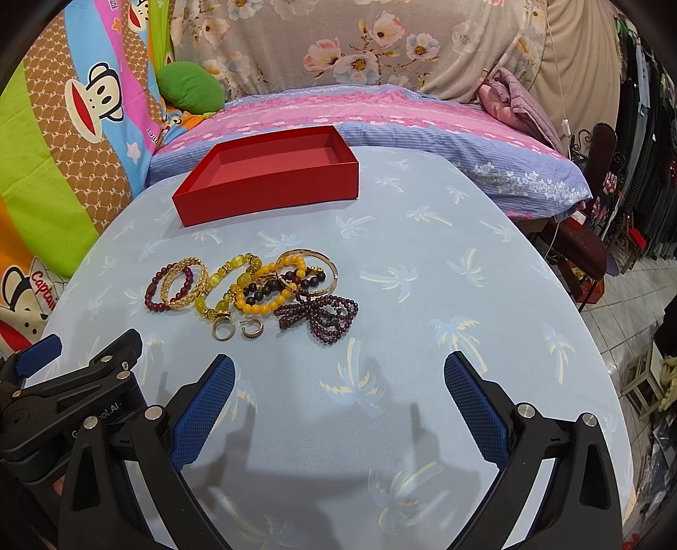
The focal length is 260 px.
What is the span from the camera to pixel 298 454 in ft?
0.436

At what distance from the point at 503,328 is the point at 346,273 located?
14.6 cm

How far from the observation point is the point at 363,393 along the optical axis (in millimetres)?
160

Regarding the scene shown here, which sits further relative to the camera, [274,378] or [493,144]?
[493,144]

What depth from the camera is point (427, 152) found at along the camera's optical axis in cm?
47.1

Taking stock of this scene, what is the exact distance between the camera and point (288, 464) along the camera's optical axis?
12.8 cm

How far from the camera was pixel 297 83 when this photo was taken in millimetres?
991

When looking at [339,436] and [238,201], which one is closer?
[339,436]

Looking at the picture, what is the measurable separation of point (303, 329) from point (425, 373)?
0.095 metres

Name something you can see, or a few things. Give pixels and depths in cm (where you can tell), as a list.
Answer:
- dark red bead bracelet [150, 295]
- orange bead bracelet [271, 301]
- gold bangle [185, 303]
- yellow bead bracelet [237, 264]
- round table [444, 270]: 23.2 cm
- tiled floor [613, 305]

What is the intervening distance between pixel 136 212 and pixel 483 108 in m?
1.452

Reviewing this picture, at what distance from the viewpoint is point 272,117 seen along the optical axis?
2.048 ft

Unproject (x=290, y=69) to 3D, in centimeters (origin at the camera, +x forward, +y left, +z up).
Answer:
(91.8, 23.3, 102.4)

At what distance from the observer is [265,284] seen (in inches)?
8.55

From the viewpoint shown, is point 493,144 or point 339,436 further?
point 493,144

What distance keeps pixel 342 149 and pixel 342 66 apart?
98.2 cm

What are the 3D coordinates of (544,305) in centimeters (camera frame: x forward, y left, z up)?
(19.8, -19.9, -2.0)

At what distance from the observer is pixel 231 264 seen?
246 mm
